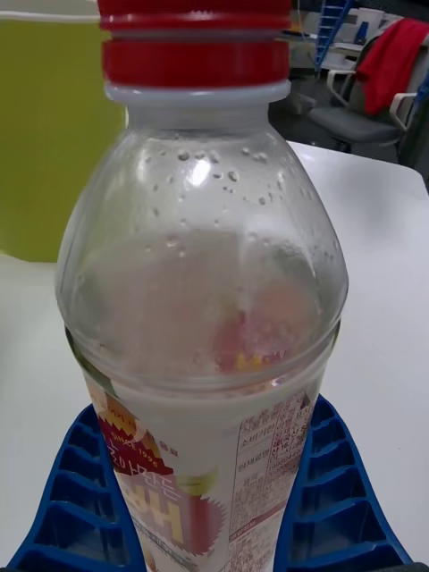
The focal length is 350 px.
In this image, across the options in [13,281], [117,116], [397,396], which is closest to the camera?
[397,396]

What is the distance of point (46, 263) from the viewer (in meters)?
0.393

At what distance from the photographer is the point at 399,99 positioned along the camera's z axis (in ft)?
6.988

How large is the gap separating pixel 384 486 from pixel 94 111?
1.244 feet

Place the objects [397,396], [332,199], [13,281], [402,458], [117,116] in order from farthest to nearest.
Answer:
[332,199] → [13,281] → [117,116] → [397,396] → [402,458]

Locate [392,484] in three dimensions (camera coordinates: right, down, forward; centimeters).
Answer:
(12.9, 14.2, 25.0)

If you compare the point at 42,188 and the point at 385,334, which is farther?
the point at 385,334

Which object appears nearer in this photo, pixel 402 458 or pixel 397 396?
pixel 402 458

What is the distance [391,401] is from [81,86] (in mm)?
371

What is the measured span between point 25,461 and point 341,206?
53.3 centimetres

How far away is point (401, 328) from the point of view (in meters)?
0.370

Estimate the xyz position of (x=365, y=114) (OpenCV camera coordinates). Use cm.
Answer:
(107.1, -121.3, 244.2)

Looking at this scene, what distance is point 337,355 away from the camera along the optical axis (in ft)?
1.097

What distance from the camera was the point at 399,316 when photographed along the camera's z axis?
38.2cm

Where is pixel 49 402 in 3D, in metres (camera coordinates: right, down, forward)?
(-0.128, 0.090, 0.272)

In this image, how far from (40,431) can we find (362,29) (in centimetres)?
356.3

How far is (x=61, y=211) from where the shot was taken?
1.157ft

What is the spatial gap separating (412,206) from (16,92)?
586mm

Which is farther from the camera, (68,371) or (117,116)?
(117,116)

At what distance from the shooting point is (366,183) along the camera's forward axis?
0.640m

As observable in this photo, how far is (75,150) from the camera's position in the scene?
12.55 inches

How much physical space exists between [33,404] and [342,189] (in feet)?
1.850

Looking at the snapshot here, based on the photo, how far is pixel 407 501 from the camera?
0.798 ft
